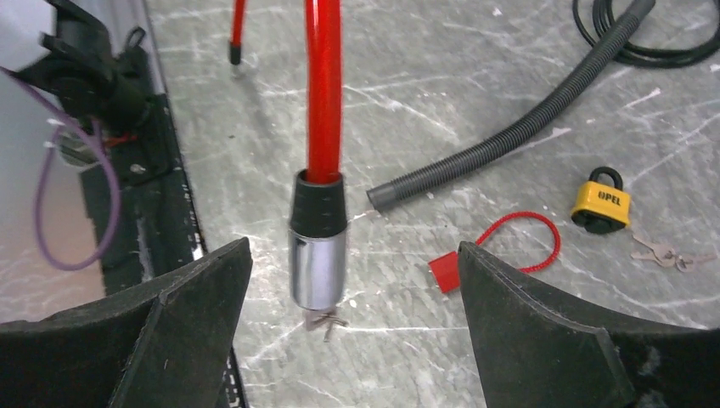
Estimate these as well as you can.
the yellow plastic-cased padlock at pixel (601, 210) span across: 50mm.
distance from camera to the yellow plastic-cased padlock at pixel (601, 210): 355mm.
